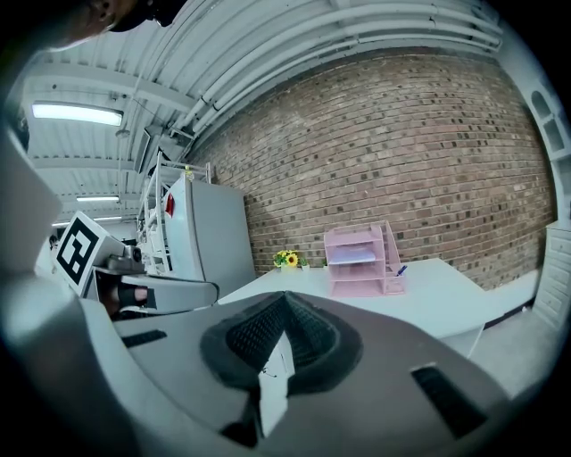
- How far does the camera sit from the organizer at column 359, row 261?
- About 47.6 cm
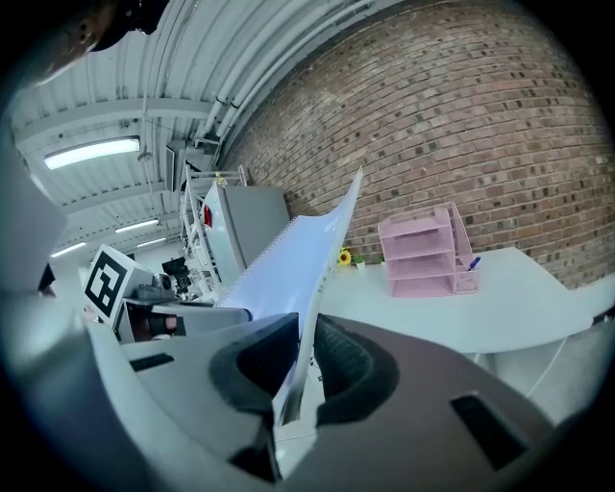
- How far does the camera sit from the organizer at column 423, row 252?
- About 39.1 cm
